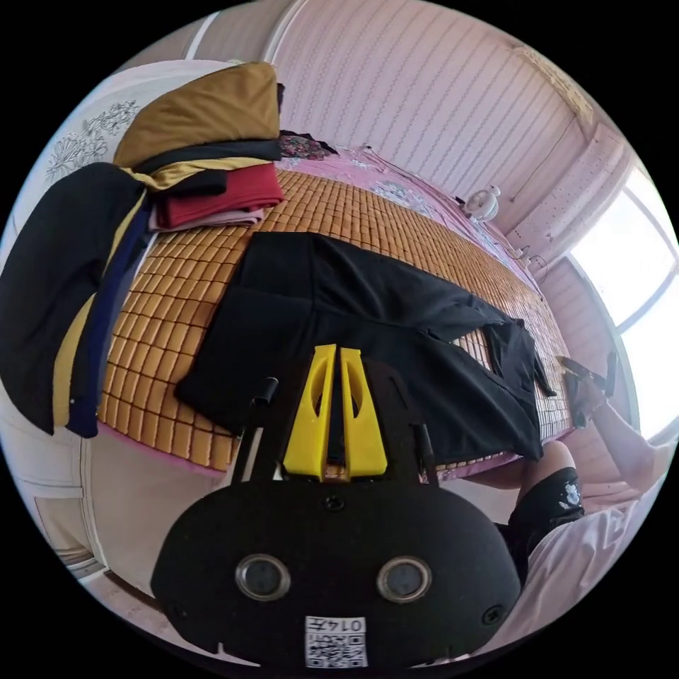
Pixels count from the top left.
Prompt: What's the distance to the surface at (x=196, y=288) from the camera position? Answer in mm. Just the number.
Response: 285

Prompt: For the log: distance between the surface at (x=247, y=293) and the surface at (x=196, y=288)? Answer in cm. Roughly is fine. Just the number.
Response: 10

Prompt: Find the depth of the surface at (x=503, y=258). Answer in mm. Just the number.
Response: 1026

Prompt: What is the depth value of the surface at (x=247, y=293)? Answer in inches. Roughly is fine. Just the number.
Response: 12

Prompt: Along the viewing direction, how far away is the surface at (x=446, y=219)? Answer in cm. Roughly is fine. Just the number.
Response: 90

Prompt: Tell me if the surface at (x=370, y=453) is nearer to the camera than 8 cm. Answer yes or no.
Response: yes

